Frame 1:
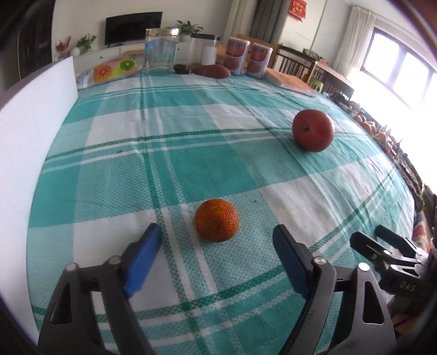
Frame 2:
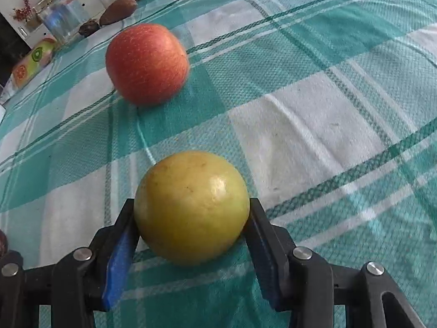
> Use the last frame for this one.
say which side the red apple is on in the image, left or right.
left
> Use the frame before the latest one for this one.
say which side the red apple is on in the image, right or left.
right
